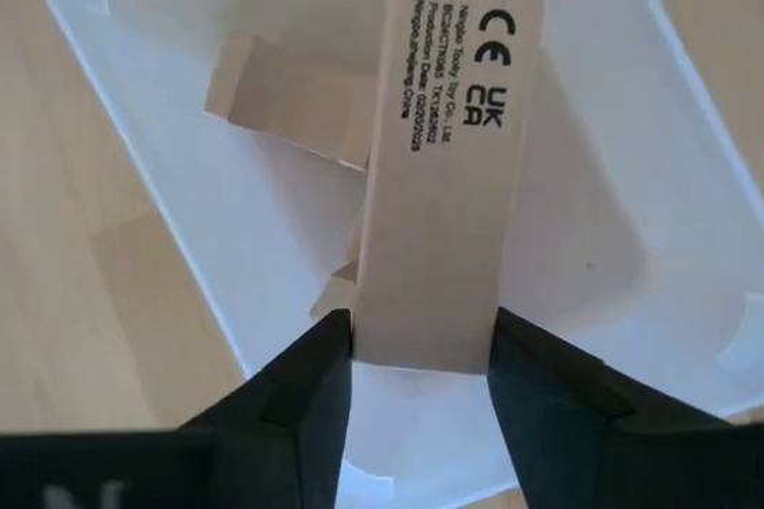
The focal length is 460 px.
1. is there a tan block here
yes
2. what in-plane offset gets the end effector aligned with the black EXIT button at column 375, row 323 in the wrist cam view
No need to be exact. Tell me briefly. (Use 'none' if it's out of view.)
none
